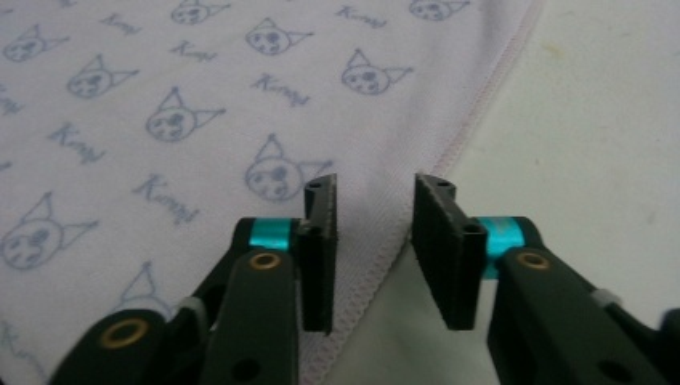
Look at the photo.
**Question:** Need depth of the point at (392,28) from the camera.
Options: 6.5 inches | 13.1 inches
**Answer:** 6.5 inches

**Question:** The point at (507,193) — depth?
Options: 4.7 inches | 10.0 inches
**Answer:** 4.7 inches

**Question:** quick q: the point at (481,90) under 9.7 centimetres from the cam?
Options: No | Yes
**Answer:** No

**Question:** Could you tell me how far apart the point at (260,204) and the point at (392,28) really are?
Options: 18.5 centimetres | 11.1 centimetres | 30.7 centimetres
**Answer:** 11.1 centimetres

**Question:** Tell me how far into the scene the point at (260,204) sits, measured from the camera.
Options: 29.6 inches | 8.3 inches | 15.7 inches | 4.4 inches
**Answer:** 4.4 inches

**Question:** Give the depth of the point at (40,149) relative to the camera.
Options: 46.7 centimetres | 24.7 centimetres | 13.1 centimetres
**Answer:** 13.1 centimetres

